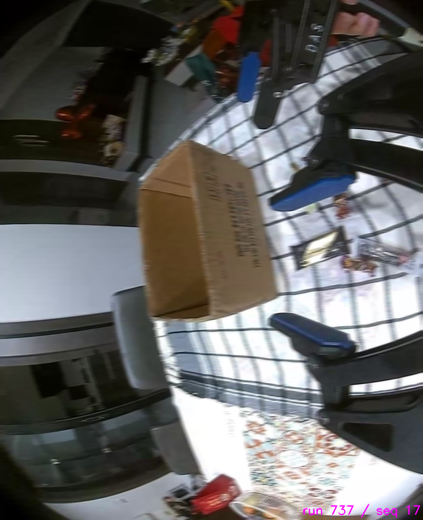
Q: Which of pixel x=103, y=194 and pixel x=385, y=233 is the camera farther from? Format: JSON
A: {"estimate": "pixel x=103, y=194"}
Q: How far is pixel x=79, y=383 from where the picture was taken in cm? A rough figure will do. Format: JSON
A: {"estimate_cm": 232}
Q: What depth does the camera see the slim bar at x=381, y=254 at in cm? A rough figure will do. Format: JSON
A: {"estimate_cm": 19}
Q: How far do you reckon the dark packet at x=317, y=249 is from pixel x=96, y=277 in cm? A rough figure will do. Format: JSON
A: {"estimate_cm": 129}
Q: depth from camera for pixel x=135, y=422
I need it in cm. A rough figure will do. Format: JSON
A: {"estimate_cm": 110}
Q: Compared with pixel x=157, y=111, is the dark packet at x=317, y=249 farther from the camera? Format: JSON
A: {"estimate": false}
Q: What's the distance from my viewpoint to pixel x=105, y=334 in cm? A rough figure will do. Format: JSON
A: {"estimate_cm": 120}
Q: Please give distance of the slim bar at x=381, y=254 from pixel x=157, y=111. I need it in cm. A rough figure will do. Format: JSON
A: {"estimate_cm": 296}
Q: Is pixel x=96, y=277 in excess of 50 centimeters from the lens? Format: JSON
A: {"estimate": true}
